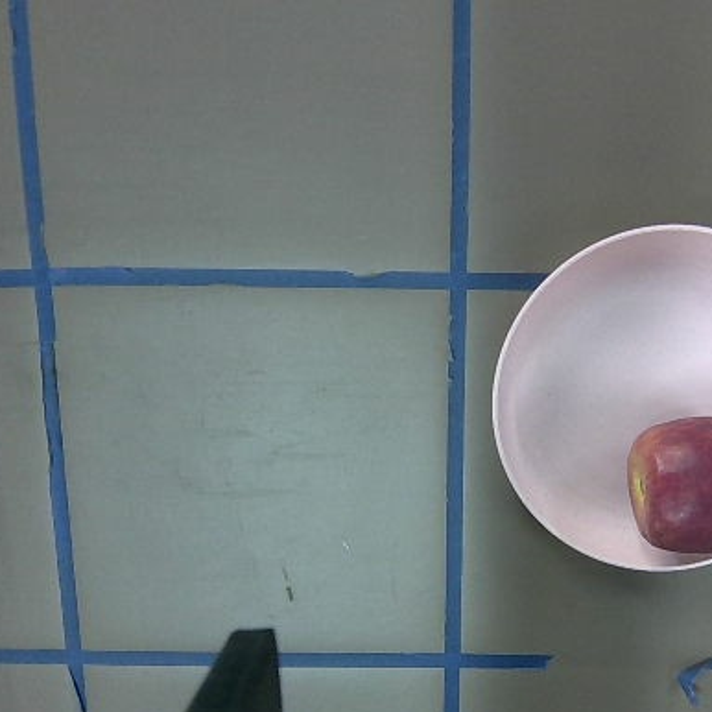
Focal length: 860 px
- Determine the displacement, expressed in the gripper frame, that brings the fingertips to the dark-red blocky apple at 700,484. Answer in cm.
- Right by 9.8 centimetres, down by 4.2 centimetres and forward by 28.2 centimetres
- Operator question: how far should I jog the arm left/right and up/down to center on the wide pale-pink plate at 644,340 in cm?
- Right by 7.9 centimetres and up by 2.5 centimetres
